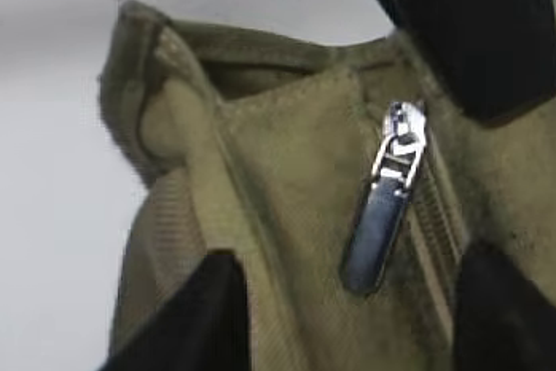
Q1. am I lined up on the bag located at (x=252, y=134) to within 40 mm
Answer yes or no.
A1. yes

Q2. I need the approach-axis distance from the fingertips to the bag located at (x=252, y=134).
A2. 82 mm

